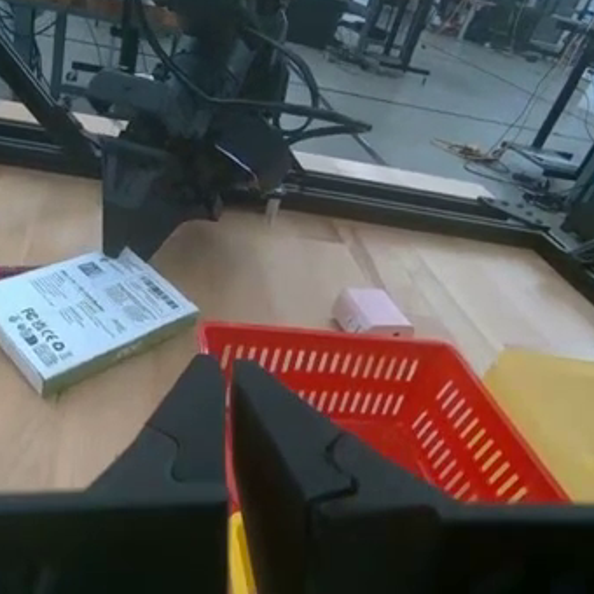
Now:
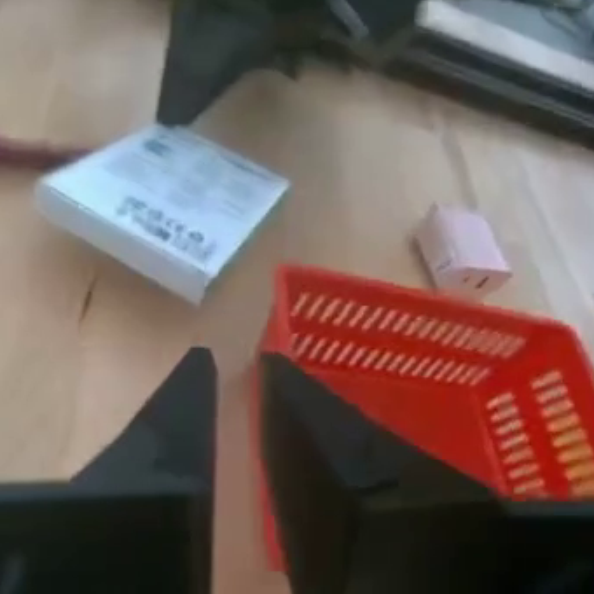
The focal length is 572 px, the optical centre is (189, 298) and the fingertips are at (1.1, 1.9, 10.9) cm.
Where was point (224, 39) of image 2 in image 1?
[143, 184]
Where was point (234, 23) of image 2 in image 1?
[151, 173]
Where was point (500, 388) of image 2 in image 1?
[416, 410]
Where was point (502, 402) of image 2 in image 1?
[420, 422]
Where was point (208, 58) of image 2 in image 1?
[131, 199]
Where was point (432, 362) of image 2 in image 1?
[352, 396]
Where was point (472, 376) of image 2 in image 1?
[392, 405]
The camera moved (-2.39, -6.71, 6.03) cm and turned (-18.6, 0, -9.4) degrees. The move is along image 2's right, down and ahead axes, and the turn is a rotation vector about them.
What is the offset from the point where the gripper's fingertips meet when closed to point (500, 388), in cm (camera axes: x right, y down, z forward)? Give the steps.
Same point in image 1: (416, 410)
Lens distortion: small
Corrected for the turn = (416, 410) rotated by (18.6, 0, 9.4) degrees = (406, 258)
Parallax in y = 258 − 388 = -130 px
Pixels from centre = 258 − 298 = -40 px
Depth = (focal length × move down − pixels from centre × move ahead) / parallax = (572 × (-6.71) − (-40) × 6.03) / (-130) = (-3838.12 − (-241.2)) / (-130) = -3596.92 / (-130) = 27.7 cm
Right of the camera = (x − centre x) × depth / focal length = (500 − 189) × 27.7 / 572 = 15.1 cm
Down from the camera = (y − centre y) × depth / focal length = (388 − 298) × 27.7 / 572 = 4.4 cm
Offset = (right, down, depth) − fingertips = (15.1, 4.4, 27.7) − (1.1, 1.9, 10.9) = (14.0, 2.5, 16.8) cm
Would closing now pinch that exact spot? no
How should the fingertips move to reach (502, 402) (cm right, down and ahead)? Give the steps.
Same point in image 1: (420, 422)
Lens distortion: small
Corrected for the turn = (420, 422) rotated by (18.6, 0, 9.4) degrees = (406, 270)
Parallax in y = 270 − 402 = -132 px
Pixels from centre = 270 − 298 = -28 px
Depth = (focal length × move down − pixels from centre × move ahead) / parallax = (572 × (-6.71) − (-28) × 6.03) / (-132) = (-3838.12 − (-168.84)) / (-132) = -3669.28 / (-132) = 27.8 cm
Right of the camera = (x − centre x) × depth / focal length = (502 − 189) × 27.8 / 572 = 15.2 cm
Down from the camera = (y − centre y) × depth / focal length = (402 − 298) × 27.8 / 572 = 5.1 cm
Offset = (right, down, depth) − fingertips = (15.2, 5.1, 27.8) − (1.1, 1.9, 10.9) = (14.1, 3.2, 16.9) cm
Would closing now pinch that exact spot? no
